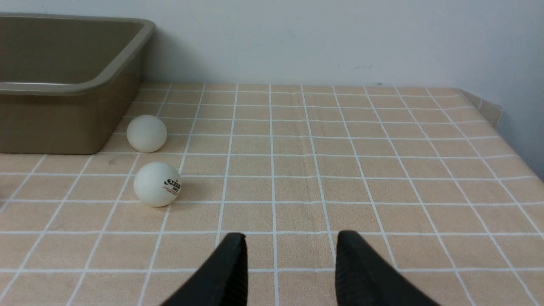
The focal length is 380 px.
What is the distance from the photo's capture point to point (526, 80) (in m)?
0.602

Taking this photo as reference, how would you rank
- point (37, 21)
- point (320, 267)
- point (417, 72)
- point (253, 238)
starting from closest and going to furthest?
point (320, 267), point (253, 238), point (37, 21), point (417, 72)

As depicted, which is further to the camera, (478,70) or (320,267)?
(478,70)

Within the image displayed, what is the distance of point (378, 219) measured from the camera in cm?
35.3

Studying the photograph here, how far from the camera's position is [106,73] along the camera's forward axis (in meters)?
0.369

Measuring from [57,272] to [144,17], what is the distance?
364mm

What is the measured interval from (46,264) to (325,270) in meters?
0.214

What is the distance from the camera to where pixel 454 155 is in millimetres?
446

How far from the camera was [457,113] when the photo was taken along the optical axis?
0.532 m

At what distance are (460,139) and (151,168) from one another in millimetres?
362

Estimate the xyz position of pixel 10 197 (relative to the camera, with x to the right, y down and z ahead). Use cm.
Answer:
(-24.7, 3.4, 35.4)

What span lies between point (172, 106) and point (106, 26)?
0.136 meters

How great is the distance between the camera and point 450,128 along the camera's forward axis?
19.49 inches

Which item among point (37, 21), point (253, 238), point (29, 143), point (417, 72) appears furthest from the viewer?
point (417, 72)

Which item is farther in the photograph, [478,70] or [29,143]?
[478,70]

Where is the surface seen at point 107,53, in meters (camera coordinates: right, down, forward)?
(-0.234, -0.145, 0.526)

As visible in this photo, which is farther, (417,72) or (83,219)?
(417,72)

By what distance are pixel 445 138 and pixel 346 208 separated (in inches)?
7.69

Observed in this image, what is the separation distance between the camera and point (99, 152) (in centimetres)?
41.8

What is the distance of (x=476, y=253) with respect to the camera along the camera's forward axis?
0.324 metres

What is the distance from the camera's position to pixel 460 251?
326 mm

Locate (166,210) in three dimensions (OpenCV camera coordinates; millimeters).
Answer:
(-103, 46, 350)

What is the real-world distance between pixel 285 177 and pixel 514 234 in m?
0.215
